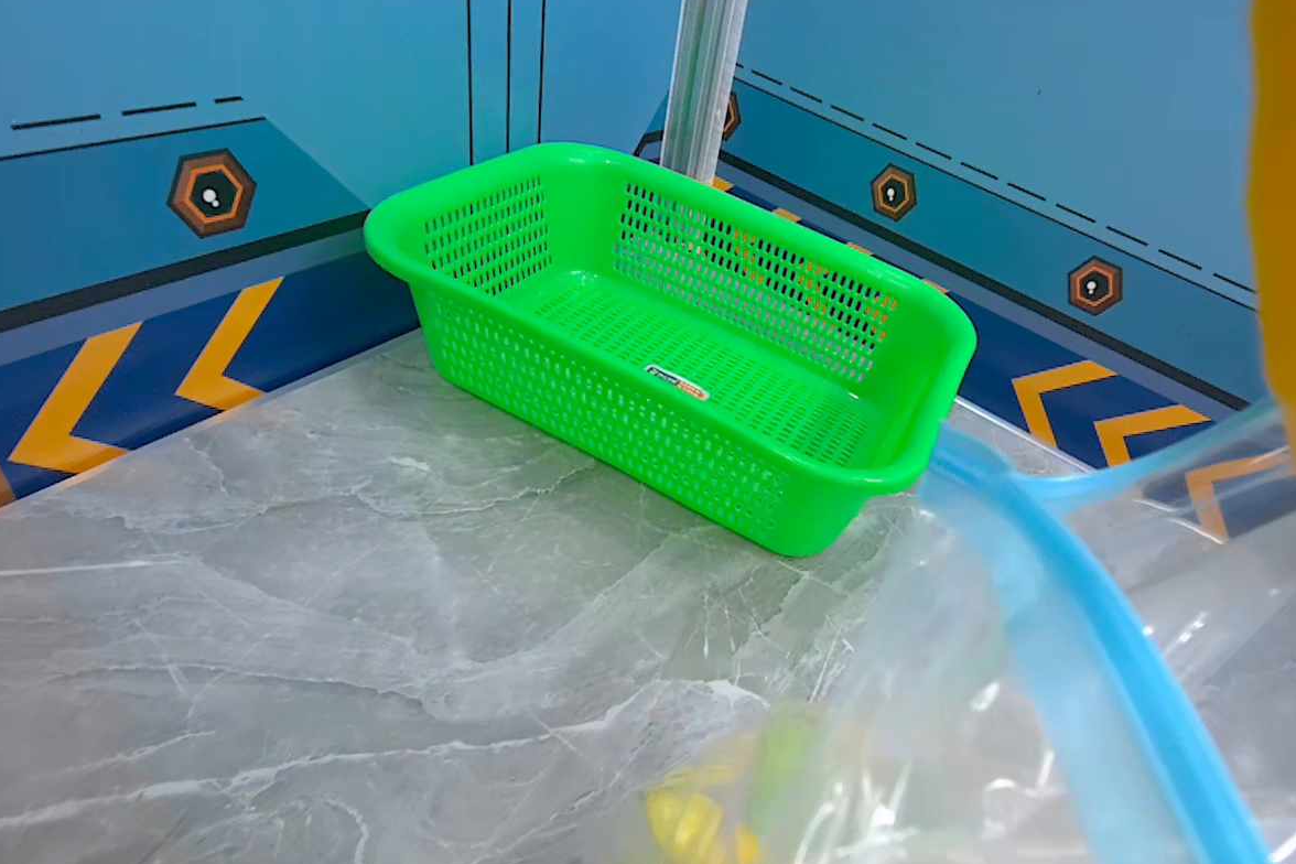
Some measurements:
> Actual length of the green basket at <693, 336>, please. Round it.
It measures roughly 0.37 m.
